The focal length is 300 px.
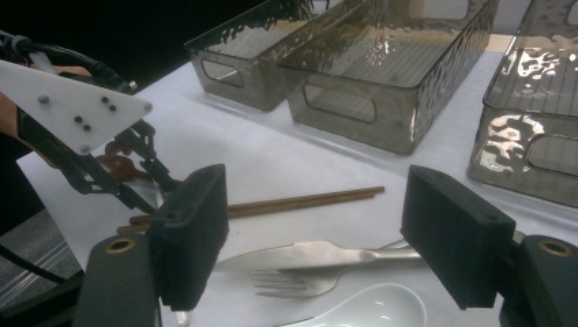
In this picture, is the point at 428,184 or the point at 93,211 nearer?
the point at 428,184

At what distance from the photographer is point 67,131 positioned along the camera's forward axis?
20.2 centimetres

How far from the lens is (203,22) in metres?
1.132

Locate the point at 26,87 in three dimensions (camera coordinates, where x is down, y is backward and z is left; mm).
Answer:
(-48, -185, 165)

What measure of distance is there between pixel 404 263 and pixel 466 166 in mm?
117

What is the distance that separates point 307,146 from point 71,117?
0.213 m

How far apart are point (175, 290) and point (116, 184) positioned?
0.233m

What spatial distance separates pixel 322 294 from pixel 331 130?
0.584 ft

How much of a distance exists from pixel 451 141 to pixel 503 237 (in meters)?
0.251

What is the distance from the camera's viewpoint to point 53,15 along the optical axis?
829 millimetres

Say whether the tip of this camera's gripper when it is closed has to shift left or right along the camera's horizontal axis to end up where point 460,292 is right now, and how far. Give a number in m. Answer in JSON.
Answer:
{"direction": "right", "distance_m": 0.035}

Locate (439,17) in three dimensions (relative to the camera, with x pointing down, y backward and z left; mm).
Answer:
(-210, -421, -216)

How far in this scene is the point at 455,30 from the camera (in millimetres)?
414

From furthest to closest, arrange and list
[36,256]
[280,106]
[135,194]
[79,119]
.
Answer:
1. [36,256]
2. [280,106]
3. [135,194]
4. [79,119]

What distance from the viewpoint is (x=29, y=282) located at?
3.577ft

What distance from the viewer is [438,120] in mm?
314

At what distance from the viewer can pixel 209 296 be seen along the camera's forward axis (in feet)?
0.745

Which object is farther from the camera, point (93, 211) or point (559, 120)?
point (93, 211)

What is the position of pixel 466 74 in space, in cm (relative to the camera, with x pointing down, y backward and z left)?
(-10.8, -35.6, -21.6)

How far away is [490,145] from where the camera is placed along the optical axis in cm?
22.0

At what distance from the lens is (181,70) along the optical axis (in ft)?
1.845

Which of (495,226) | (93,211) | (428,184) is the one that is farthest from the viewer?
(93,211)

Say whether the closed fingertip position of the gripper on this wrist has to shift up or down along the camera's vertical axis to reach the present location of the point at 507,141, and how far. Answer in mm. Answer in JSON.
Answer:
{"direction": "up", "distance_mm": 23}

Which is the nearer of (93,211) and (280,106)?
(93,211)

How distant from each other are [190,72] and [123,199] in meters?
0.340

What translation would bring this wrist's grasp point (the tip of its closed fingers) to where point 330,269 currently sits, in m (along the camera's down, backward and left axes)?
(0.070, -0.103, -0.022)

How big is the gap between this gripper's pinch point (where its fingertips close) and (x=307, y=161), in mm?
201
